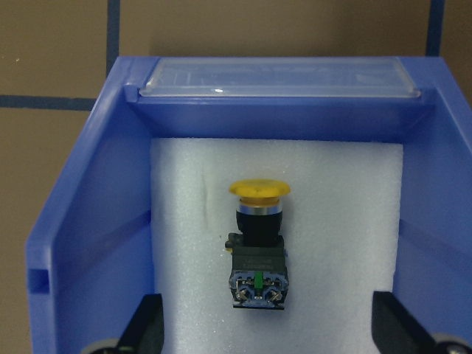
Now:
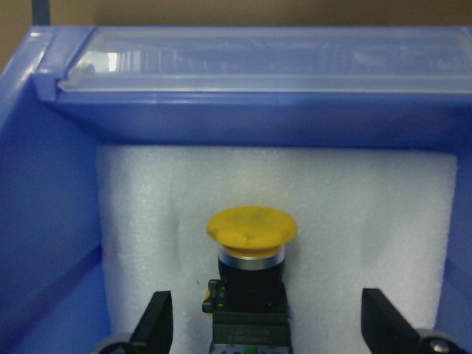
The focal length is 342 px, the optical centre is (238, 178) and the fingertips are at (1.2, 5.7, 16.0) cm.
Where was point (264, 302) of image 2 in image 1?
[268, 240]
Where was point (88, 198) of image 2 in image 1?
[144, 175]
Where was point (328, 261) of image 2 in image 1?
[314, 221]
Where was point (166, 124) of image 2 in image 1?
[203, 119]
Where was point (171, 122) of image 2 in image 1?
[207, 118]
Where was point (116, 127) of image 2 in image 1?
[169, 122]
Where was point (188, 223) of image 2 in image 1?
[214, 193]
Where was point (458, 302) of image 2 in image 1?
[410, 252]
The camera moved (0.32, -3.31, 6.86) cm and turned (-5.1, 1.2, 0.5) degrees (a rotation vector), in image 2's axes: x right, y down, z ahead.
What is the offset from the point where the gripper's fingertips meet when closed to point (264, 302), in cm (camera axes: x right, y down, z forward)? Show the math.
Match in image 1: (268, 240)
Lens distortion: small
With the camera's turn undone = (268, 240) rotated by (5.1, -1.2, -0.5) degrees = (261, 209)
Shift in y = 209 - 302 = -93 px
Pixels from centre = 209 - 178 = 31 px
Depth = (focal length · move down - pixels from centre · move ahead) / shift = (342 · (-3.31) - 31 · 6.86) / (-93) = (-1132.02 - 212.66) / (-93) = -1344.68 / (-93) = 14.5 cm
Right of the camera = (x - centre x) · depth / focal length = (264 - 238) · 14.5 / 342 = 1.1 cm
Down from the camera = (y - centre y) · depth / focal length = (302 - 178) · 14.5 / 342 = 5.3 cm
Offset = (right, down, depth) - fingertips = (1.1, 5.3, 14.5) - (1.2, 5.7, 16.0) = (-0.1, -0.4, -1.5) cm
Would the fingertips close on that exact spot? yes
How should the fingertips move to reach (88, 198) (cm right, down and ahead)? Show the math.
Match in image 1: (144, 175)
Lens distortion: small
With the camera's turn undone = (144, 175) rotated by (5.1, -1.2, -0.5) degrees = (136, 145)
Shift in y = 145 - 198 = -53 px
Pixels from centre = 145 - 178 = -33 px
Depth = (focal length · move down - pixels from centre · move ahead) / shift = (342 · (-3.31) - (-33) · 6.86) / (-53) = (-1132.02 - (-226.38)) / (-53) = -905.64 / (-53) = 17.1 cm
Right of the camera = (x - centre x) · depth / focal length = (88 - 238) · 17.1 / 342 = -7.5 cm
Down from the camera = (y - centre y) · depth / focal length = (198 - 178) · 17.1 / 342 = 1.0 cm
Offset = (right, down, depth) - fingertips = (-7.5, 1.0, 17.1) - (1.2, 5.7, 16.0) = (-8.7, -4.7, 1.1) cm
Would the fingertips close on that exact spot? no
